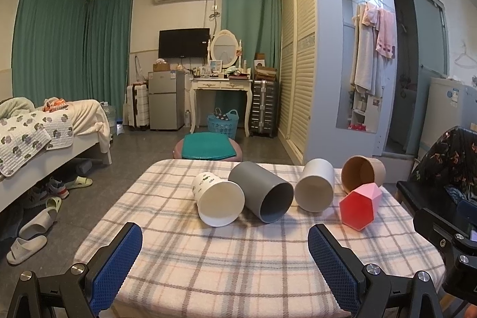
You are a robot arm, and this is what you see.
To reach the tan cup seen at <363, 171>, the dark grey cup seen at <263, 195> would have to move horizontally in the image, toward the right.
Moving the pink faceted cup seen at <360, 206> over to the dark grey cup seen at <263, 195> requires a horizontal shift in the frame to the left.
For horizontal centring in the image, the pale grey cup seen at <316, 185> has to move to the left.
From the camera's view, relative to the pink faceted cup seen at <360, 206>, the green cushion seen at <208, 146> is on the left.
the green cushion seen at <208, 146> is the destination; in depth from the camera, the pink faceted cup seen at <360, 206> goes farther
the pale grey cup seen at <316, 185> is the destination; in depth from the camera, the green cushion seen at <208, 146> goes closer
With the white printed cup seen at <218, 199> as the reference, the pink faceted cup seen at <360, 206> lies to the right in the picture.
